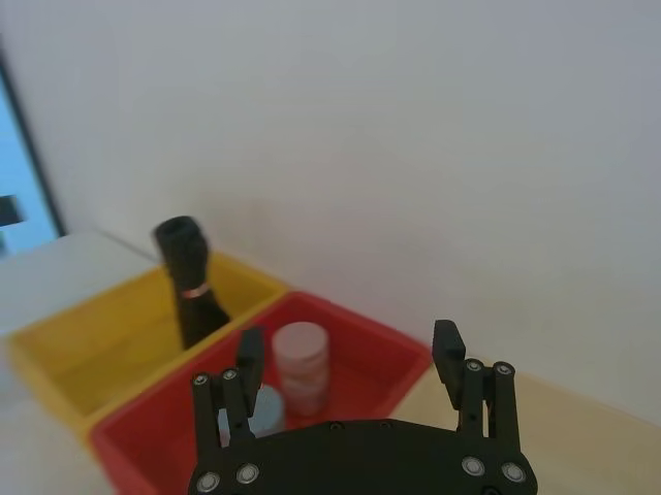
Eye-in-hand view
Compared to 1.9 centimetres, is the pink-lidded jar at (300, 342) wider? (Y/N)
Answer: Y
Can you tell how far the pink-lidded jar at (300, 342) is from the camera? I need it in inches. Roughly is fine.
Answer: The depth of the pink-lidded jar at (300, 342) is 14 inches.
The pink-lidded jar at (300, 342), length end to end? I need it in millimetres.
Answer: Based on the photo, the length of the pink-lidded jar at (300, 342) is estimated at 87 millimetres.
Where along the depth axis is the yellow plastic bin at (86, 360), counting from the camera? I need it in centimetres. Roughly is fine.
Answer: The yellow plastic bin at (86, 360) lies at roughly 46 centimetres from the camera.
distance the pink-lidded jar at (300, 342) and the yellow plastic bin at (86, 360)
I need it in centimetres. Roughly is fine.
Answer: The Euclidean distance from the pink-lidded jar at (300, 342) to the yellow plastic bin at (86, 360) measures 27 centimetres.
